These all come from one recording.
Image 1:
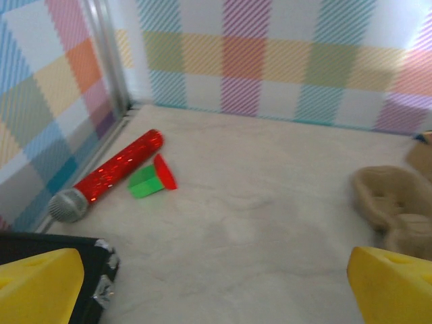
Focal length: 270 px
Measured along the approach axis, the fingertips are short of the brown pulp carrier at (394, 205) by twenty-seven centimetres.
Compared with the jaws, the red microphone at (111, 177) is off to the left.
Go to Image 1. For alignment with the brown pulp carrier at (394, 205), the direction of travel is right.
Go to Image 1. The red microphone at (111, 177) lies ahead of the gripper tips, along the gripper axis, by thirty-one centimetres.
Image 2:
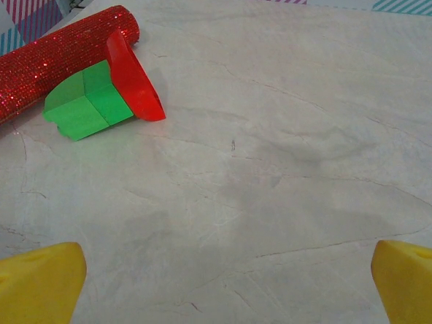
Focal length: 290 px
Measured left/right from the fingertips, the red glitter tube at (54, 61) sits thirteen centimetres to the left.
